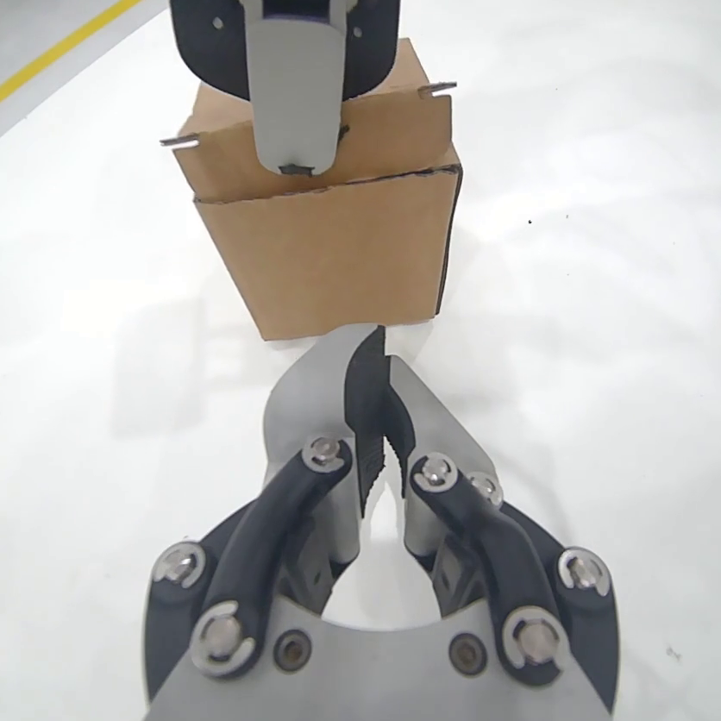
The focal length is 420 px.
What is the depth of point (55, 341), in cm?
20.1
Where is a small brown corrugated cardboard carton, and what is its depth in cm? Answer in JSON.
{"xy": [353, 243], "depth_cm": 15.1}
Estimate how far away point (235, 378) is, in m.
0.189
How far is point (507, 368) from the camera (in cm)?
18.7
